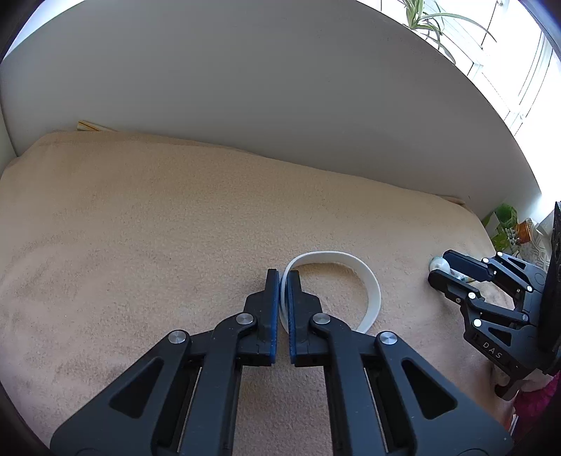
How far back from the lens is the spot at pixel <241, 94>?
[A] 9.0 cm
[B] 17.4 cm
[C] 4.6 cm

B

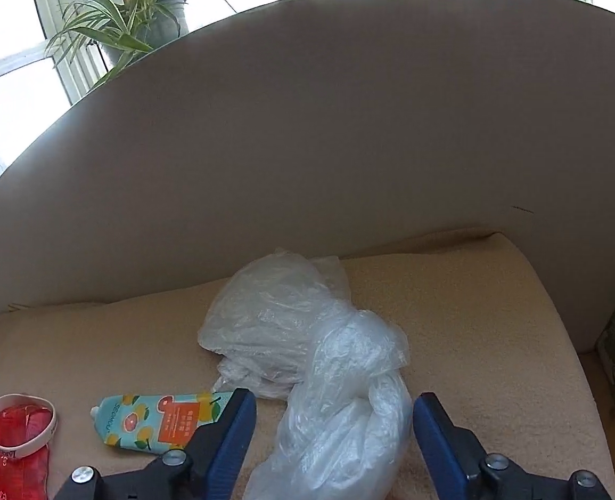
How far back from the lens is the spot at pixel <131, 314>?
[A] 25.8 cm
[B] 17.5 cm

A

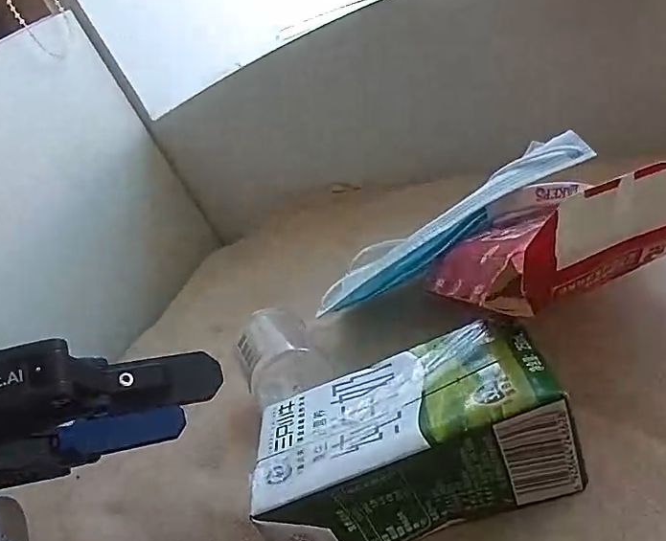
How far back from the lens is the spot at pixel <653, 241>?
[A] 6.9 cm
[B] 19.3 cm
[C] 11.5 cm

B

